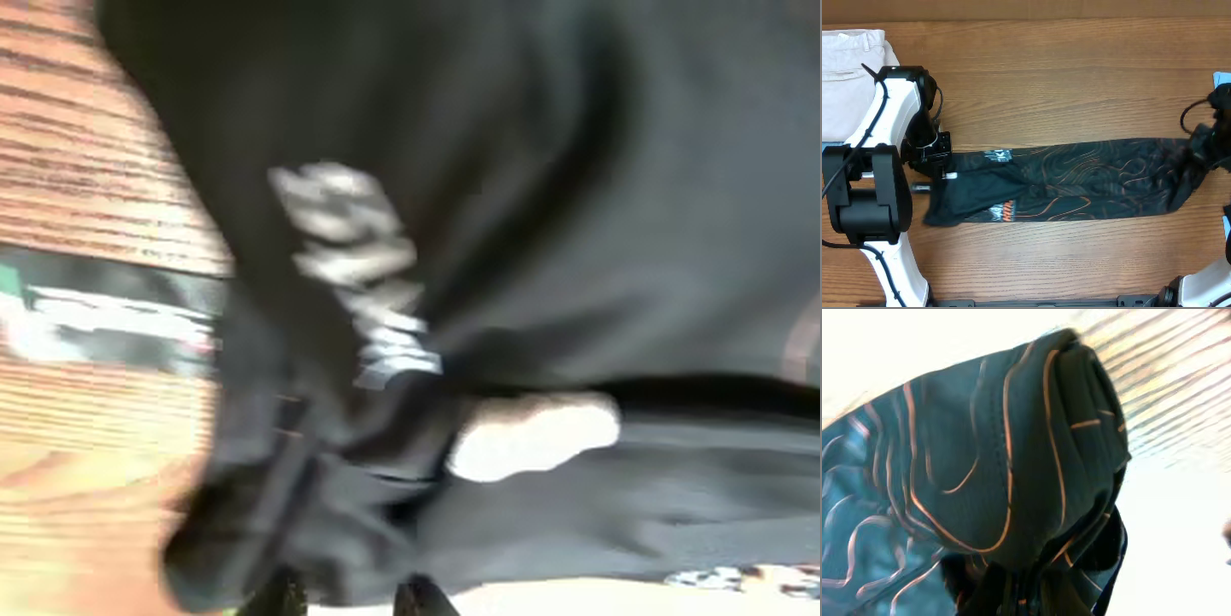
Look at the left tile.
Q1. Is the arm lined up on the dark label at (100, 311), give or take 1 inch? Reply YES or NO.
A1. NO

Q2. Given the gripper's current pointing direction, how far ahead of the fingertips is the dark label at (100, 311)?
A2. approximately 2.1 inches

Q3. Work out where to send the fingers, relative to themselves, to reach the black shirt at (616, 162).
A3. right: 1.7 inches; up: 2.2 inches; forward: 1.4 inches

